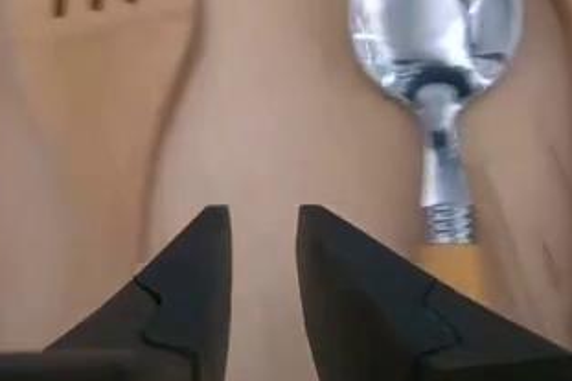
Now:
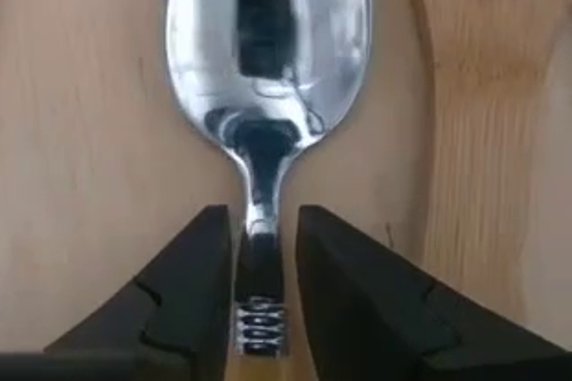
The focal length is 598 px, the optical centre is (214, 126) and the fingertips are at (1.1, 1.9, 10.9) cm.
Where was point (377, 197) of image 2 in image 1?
[538, 128]
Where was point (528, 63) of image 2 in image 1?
out of view
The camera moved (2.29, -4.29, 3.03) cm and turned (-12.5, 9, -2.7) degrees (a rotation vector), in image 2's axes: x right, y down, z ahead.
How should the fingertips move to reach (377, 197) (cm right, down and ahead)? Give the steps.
Same point in image 1: (538, 128)
Lens distortion: small
With the camera's turn undone = (538, 128) rotated by (12.5, -9, 2.7) degrees = (433, 12)
Shift in y = 12 − 197 = -185 px
Pixels from centre = 12 − 126 = -114 px
Depth = (focal length × move down − pixels from centre × move ahead) ÷ shift = (598 × (-4.29) − (-114) × 3.03) ÷ (-185) = (-2565.42 − (-345.42)) ÷ (-185) = -2220 ÷ (-185) = 12.0 cm
Right of the camera = (x − centre x) × depth ÷ focal length = (377 − 214) × 12.0 ÷ 598 = 3.3 cm
Down from the camera = (y − centre y) × depth ÷ focal length = (197 − 126) × 12.0 ÷ 598 = 1.4 cm
From the fingertips = (right, down, depth) − fingertips = (3.3, 1.4, 12.0) − (1.1, 1.9, 10.9) = (2.2, -0.5, 1.1) cm
Between the fingers? maybe
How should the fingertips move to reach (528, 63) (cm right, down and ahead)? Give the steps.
Same point in image 1: out of view, so can't triangulate
Estimated depth ≈ 11.6 cm
Right of the camera = (x − centre x) × depth ÷ focal length = (528 − 214) × 11.6 ÷ 598 = 6.1 cm
Down from the camera = (y − centre y) × depth ÷ focal length = (63 − 126) × 11.6 ÷ 598 = -1.2 cm
From the fingertips = (right, down, depth) − fingertips = (6.1, -1.2, 11.6) − (1.1, 1.9, 10.9) = (5.0, -3.1, 0.7) cm
Between the fingers? no
